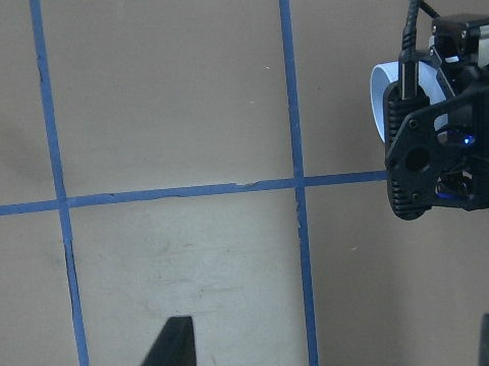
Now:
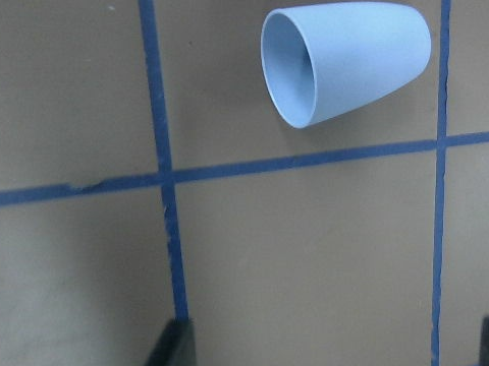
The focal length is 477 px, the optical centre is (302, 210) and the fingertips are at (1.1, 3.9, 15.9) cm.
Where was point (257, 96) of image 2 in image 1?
[367, 126]
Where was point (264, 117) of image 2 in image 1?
[372, 141]
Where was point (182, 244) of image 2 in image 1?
[309, 231]
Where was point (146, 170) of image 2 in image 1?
[286, 176]
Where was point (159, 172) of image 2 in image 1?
[295, 178]
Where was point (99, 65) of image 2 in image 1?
[257, 105]
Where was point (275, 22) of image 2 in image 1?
[376, 74]
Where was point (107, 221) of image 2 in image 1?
[258, 210]
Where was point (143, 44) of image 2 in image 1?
[287, 90]
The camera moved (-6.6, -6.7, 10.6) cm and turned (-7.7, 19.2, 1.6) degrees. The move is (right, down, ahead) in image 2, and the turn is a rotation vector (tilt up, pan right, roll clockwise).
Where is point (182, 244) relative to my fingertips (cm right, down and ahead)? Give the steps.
In image 1: (309, 231)
Lens distortion: small
Corrected for the turn = (309, 231) rotated by (7.7, -19.2, -1.6) degrees = (143, 168)
Disparity in y = 168 - 244 = -76 px
Pixels from centre = 168 - 210 = -42 px
Depth = (focal length * move down - pixels from centre * move ahead) / disparity = (477 * (-6.7) - (-42) * 10.6) / (-76) = (-3195.9 - (-445.2)) / (-76) = -2750.7 / (-76) = 36.2 cm
Right of the camera = (x - centre x) * depth / focal length = (182 - 302) * 36.2 / 477 = -9.1 cm
Down from the camera = (y - centre y) * depth / focal length = (244 - 210) * 36.2 / 477 = 2.6 cm
From the fingertips = (right, down, depth) - fingertips = (-9.1, 2.6, 36.2) - (1.1, 3.9, 15.9) = (-10.2, -1.3, 20.3) cm
Between the fingers? no
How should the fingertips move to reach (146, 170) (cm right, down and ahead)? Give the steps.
In image 1: (286, 176)
Lens distortion: small
Corrected for the turn = (286, 176) rotated by (7.7, -19.2, -1.6) degrees = (113, 108)
Disparity in y = 108 - 170 = -62 px
Pixels from centre = 108 - 210 = -102 px
Depth = (focal length * move down - pixels from centre * move ahead) / disparity = (477 * (-6.7) - (-102) * 10.6) / (-62) = (-3195.9 - (-1081.2)) / (-62) = -2114.7 / (-62) = 34.1 cm
Right of the camera = (x - centre x) * depth / focal length = (146 - 302) * 34.1 / 477 = -11.2 cm
Down from the camera = (y - centre y) * depth / focal length = (170 - 210) * 34.1 / 477 = -2.9 cm
From the fingertips = (right, down, depth) - fingertips = (-11.2, -2.9, 34.1) - (1.1, 3.9, 15.9) = (-12.3, -6.8, 18.2) cm
Between the fingers? no
